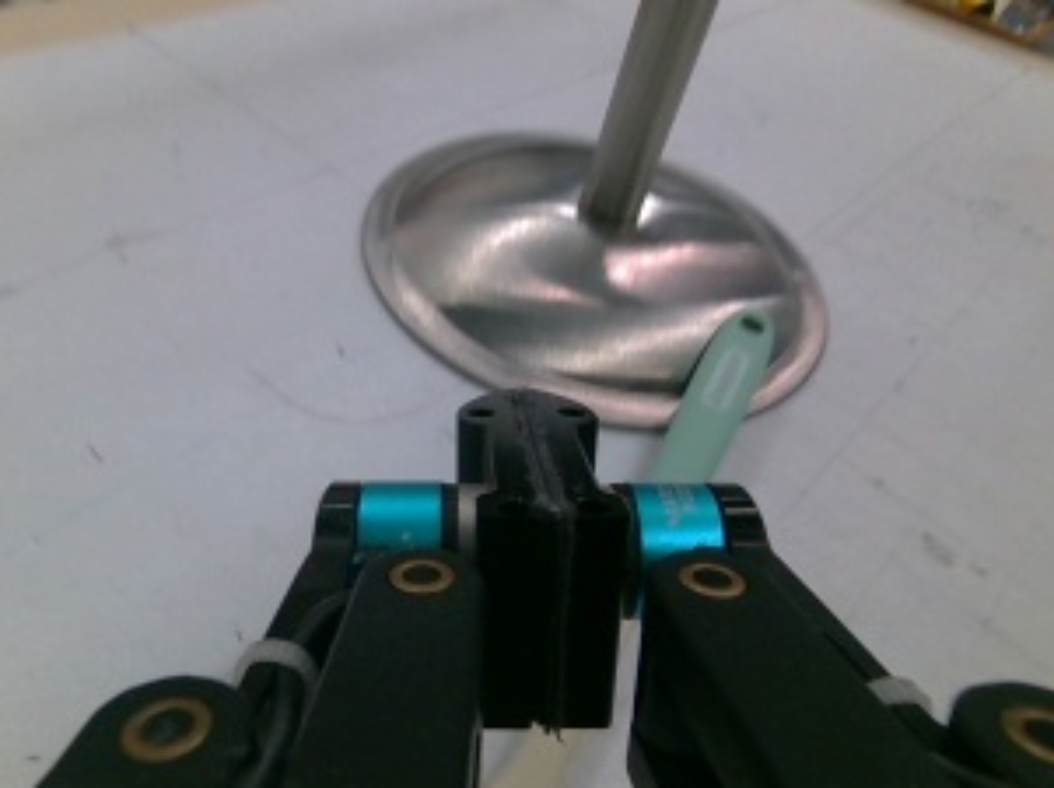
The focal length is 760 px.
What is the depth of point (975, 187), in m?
0.316
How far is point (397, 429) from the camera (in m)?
0.188
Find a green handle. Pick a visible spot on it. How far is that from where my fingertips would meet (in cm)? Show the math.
Where the fingertips would meet: pixel (509, 470), depth ≈ 11.4 cm
Green handle: pixel (723, 394), depth ≈ 19.6 cm
Ahead = object depth - fingertip depth = 19.6 - 11.4 = 8.2 cm
Right of the fingertips ≈ 6.2 cm
Down from the fingertips ≈ -1.4 cm
Straight-line distance = sqrt(ahead^2 + right^2 + down^2) = sqrt(8.2^2 + 6.2^2 + (-1.4)^2) = 10.4 cm
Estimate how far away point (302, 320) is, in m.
0.210
